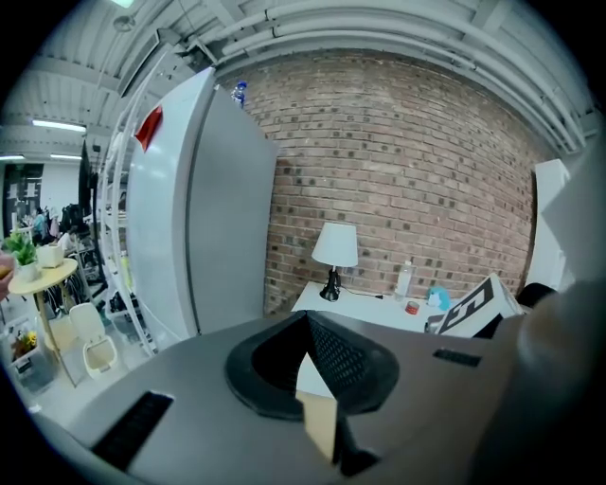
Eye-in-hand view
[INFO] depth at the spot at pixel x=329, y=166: 74.2 centimetres
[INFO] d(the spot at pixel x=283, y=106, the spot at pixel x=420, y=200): 103.9 centimetres
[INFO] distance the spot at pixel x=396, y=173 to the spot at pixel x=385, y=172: 5.9 centimetres
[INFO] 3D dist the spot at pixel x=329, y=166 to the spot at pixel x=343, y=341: 82.9 centimetres
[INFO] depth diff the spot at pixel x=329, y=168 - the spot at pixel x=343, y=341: 68.0 centimetres
